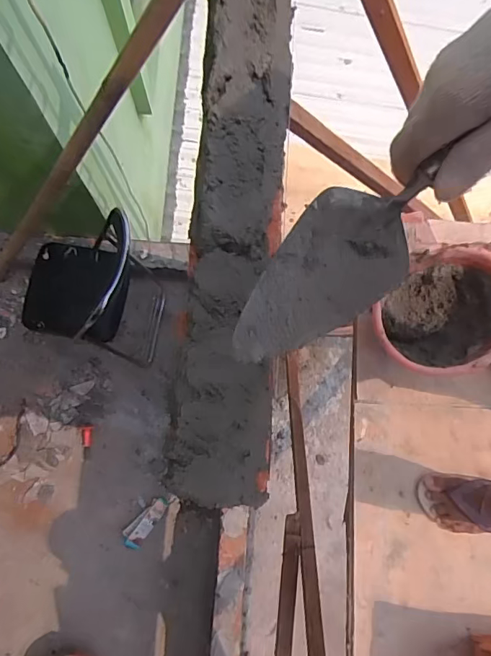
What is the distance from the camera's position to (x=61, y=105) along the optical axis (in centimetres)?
149.2

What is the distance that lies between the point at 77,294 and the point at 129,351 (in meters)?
0.521

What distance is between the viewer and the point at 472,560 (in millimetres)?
845

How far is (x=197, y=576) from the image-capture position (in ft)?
6.373

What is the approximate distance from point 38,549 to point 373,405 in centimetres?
172.8

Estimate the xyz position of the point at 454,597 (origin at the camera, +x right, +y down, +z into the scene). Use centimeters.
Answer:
(39.5, 50.9, 83.2)

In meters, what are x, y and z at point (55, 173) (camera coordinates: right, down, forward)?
(-0.673, -0.541, 1.667)

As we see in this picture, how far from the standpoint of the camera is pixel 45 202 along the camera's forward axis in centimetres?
181.5

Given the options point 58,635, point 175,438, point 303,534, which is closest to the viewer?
point 175,438

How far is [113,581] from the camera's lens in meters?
1.878

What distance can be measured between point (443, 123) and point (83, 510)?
6.925ft

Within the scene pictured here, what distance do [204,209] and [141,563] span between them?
186.4 centimetres

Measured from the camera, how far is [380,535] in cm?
86.4

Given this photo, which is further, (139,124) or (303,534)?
(139,124)

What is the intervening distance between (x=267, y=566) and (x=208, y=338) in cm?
180.5

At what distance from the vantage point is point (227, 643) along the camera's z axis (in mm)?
1629

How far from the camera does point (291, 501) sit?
2.006 m

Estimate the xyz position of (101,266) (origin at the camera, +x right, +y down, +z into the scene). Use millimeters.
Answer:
(-572, -239, 1842)

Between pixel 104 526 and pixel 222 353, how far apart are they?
1854 mm

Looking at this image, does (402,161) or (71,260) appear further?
(71,260)

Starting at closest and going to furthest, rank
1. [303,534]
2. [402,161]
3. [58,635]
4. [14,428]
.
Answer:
[402,161], [303,534], [58,635], [14,428]

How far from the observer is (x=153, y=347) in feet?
6.916

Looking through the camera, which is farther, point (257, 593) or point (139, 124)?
point (139, 124)
